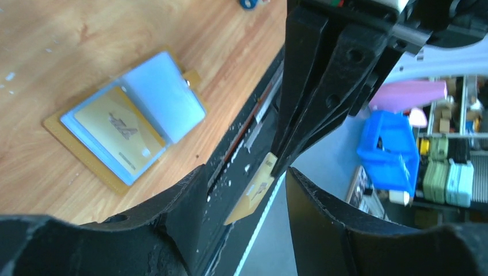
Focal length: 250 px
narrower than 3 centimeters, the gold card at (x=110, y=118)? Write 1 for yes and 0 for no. 0
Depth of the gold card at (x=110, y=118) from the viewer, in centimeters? About 25.6 centimeters.
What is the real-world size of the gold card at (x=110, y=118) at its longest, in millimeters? About 84 millimeters.
